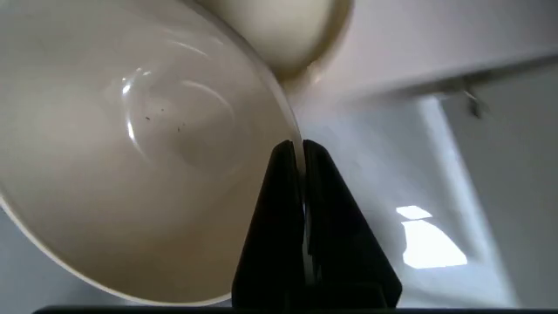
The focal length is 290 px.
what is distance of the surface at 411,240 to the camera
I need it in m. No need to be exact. About 0.62 m.
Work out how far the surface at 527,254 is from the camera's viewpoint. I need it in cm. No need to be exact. About 39 cm.
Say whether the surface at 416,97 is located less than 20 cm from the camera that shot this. No.
